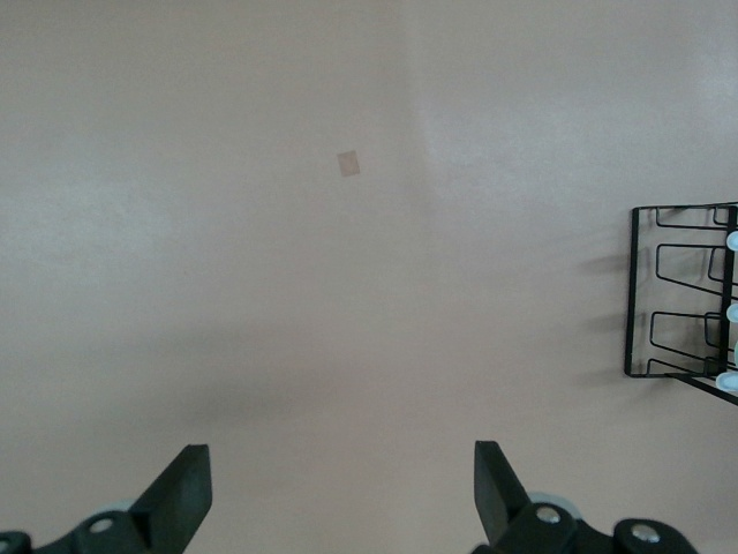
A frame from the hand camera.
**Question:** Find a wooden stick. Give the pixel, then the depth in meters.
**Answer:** Not found.

